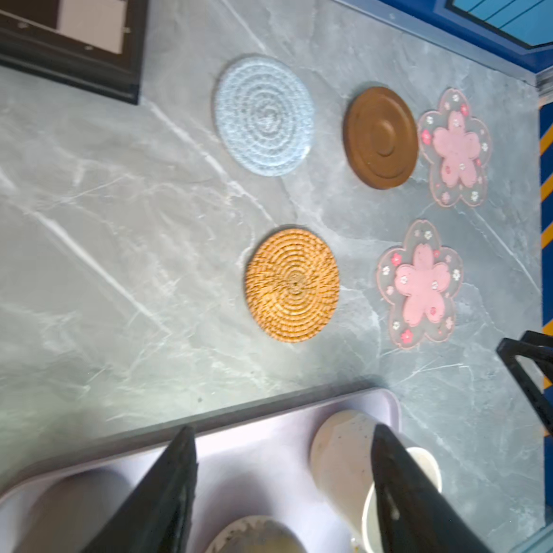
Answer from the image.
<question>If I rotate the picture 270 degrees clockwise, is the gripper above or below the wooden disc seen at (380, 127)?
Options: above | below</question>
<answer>below</answer>
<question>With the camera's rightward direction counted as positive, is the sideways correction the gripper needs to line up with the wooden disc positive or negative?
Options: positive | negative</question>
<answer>positive</answer>
